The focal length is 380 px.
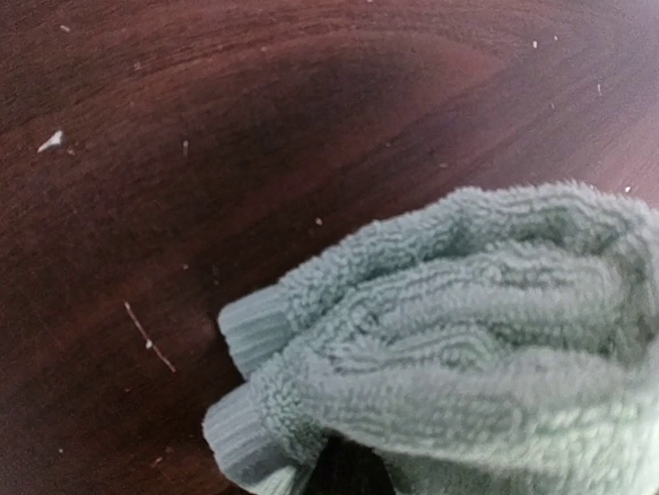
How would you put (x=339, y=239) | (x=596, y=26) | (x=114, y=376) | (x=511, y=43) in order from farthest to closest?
(x=596, y=26)
(x=511, y=43)
(x=339, y=239)
(x=114, y=376)

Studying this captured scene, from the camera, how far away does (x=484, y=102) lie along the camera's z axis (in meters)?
0.110

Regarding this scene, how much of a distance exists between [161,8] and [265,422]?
0.089 m

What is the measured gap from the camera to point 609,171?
16.5 centimetres

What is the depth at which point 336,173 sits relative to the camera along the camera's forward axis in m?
0.088

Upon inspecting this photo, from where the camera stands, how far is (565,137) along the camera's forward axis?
13.7 centimetres

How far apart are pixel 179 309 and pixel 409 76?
82mm

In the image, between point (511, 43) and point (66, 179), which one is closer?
point (66, 179)

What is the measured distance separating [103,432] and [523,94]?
164mm

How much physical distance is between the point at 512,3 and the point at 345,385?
0.474 feet

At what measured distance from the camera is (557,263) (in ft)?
0.195

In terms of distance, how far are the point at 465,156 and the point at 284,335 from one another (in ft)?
0.243

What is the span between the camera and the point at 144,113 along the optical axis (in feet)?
0.217

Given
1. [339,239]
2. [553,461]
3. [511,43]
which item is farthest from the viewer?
[511,43]

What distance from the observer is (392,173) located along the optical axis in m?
0.095

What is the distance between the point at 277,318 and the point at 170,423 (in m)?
0.036

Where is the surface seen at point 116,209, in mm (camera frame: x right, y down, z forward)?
(-41, -8, 66)

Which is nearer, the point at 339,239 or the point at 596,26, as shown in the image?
the point at 339,239

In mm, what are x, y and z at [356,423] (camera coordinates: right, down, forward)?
(5, 31, 62)

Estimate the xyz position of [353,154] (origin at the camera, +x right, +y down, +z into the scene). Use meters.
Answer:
(0.006, -0.022, 0.089)

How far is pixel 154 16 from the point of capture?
63mm

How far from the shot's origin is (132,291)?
0.069 metres

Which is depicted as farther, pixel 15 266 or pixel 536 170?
pixel 536 170
